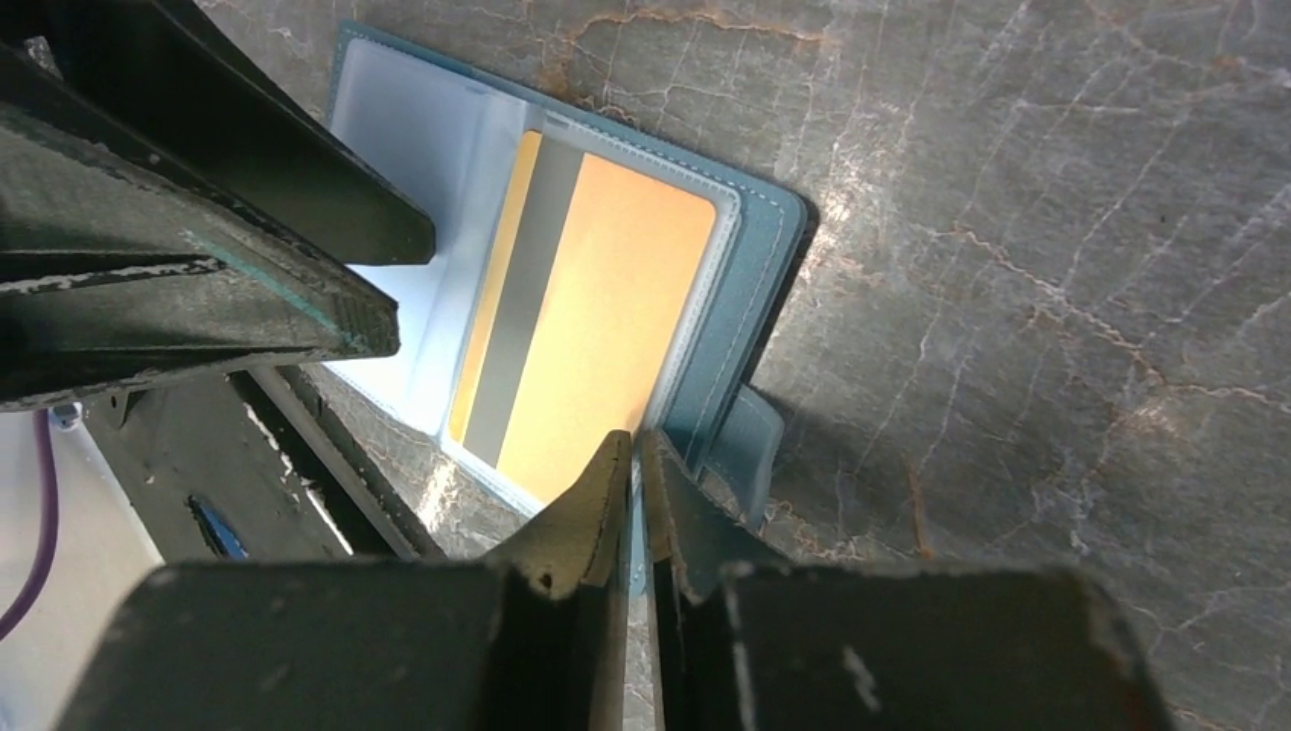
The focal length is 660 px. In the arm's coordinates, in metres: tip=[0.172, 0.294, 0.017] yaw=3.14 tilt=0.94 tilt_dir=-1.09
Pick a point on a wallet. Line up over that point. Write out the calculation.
Wallet: pixel (585, 305)
Spot straight below the gripper: (655, 437)
Error right in the picture ≈ -0.015 m
Error up in the picture ≈ 0.031 m
Picture right, in the arm's axes = (cos(yaw), sin(yaw)) = (cos(3.14), sin(3.14)) = (-1.000, 0.002)
Picture up, in the arm's axes = (-sin(yaw), cos(yaw)) = (-0.002, -1.000)
Move = error right · picture right + error up · picture up = -0.015 · (-1.000, 0.002) + 0.031 · (-0.002, -1.000) = (0.015, -0.031) m
New position = tip + move = (0.172, 0.294) + (0.015, -0.031) = (0.187, 0.263) m
Distance to move = √(0.015² + (-0.031)²) = 0.034 m
Already lined up (within 0.02 m)? 0.034 ≥ 0.02, so no
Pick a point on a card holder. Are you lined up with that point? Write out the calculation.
Card holder: pixel (433, 118)
Spot straight below the gripper: (655, 437)
Error right in the picture ≈ -0.064 m
Error up in the picture ≈ 0.081 m
Picture right, in the arm's axes = (cos(yaw), sin(yaw)) = (cos(3.14), sin(3.14)) = (-1.000, 0.002)
Picture up, in the arm's axes = (-sin(yaw), cos(yaw)) = (-0.002, -1.000)
Move = error right · picture right + error up · picture up = -0.064 · (-1.000, 0.002) + 0.081 · (-0.002, -1.000) = (0.064, -0.081) m
New position = tip + move = (0.172, 0.294) + (0.064, -0.081) = (0.236, 0.213) m
Distance to move = √(0.064² + (-0.081)²) = 0.103 m
Lined up (within 0.02 m)? 0.103 ≥ 0.02, so no
